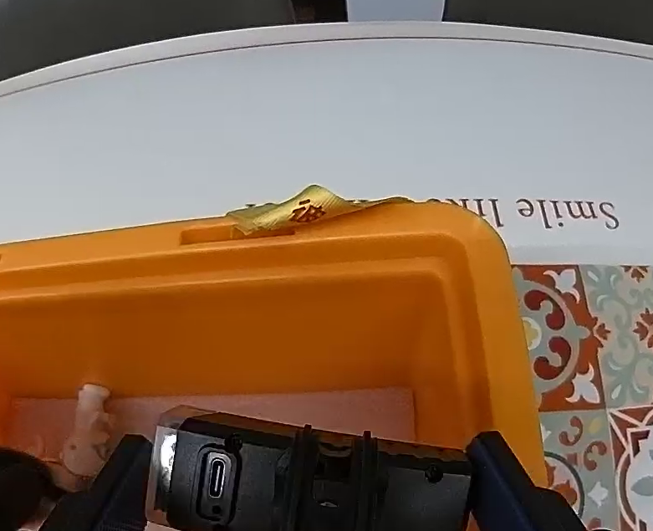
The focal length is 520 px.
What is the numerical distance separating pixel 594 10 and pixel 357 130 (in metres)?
0.333

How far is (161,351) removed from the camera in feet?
0.732

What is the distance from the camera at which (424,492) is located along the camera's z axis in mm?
104

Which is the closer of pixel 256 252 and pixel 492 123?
pixel 256 252

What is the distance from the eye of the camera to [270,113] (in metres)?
0.421

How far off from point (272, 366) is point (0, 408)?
189 millimetres

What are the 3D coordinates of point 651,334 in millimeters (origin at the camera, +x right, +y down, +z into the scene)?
(214, 41, 288)

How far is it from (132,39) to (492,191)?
0.419 meters

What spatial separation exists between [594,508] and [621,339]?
0.356 ft

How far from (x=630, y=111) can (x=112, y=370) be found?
46.5 centimetres

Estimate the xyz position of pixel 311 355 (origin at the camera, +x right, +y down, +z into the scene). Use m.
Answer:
(-0.007, 0.041, 0.231)

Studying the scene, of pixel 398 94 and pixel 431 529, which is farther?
pixel 398 94

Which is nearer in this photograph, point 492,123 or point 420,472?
point 420,472

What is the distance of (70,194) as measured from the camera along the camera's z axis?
395 millimetres

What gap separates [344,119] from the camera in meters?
0.410

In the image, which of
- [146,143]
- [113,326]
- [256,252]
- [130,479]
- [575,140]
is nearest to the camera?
[130,479]

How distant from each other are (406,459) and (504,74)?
42.1 centimetres

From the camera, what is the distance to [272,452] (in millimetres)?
105

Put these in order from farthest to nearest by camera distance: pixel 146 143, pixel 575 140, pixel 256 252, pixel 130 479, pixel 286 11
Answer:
pixel 286 11 > pixel 146 143 > pixel 575 140 > pixel 256 252 > pixel 130 479

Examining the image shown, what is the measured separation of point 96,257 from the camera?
0.569ft

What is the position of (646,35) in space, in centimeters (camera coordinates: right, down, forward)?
(36.9, -27.3, 47.0)

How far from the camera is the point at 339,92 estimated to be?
1.412ft

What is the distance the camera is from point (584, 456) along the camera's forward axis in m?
0.252
